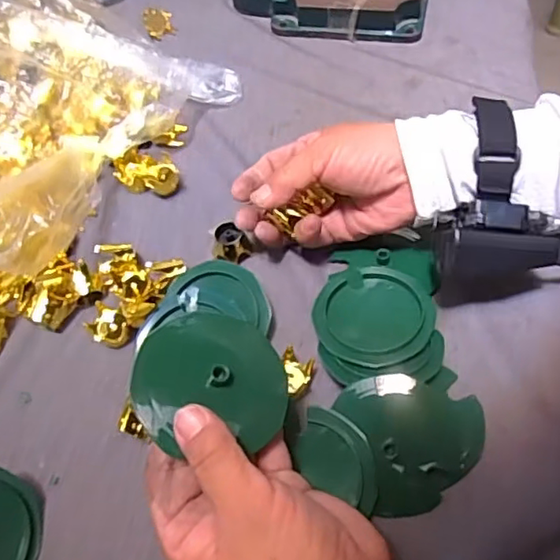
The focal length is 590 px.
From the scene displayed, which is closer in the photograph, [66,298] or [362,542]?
[362,542]

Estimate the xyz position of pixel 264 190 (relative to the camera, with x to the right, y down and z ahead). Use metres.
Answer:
(-0.010, -0.058, 0.383)

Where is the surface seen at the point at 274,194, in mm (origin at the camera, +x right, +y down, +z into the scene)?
(-3, -55, 379)

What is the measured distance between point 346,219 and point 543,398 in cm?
16.9

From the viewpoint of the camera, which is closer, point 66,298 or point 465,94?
point 66,298

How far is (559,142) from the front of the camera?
33.4cm

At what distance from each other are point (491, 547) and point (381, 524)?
0.059 meters

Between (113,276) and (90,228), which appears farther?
(90,228)

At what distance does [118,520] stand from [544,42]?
189.0 cm

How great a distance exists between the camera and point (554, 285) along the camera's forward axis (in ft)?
1.281

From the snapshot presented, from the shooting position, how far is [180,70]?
0.530 meters

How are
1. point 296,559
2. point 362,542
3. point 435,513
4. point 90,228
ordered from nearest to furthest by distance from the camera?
1. point 296,559
2. point 362,542
3. point 435,513
4. point 90,228

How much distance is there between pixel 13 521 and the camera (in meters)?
0.338

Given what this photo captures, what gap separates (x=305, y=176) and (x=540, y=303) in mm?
177

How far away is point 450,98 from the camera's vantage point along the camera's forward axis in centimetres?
50.9

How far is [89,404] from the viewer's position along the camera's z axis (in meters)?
0.397

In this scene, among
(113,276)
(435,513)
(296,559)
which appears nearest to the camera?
(296,559)

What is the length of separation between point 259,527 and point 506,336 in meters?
0.212

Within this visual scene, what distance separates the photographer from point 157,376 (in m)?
0.348

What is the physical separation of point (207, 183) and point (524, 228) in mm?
255

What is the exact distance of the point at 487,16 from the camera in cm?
57.5

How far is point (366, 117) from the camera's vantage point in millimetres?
512

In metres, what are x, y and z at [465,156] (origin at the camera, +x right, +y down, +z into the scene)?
(0.115, -0.076, 0.355)
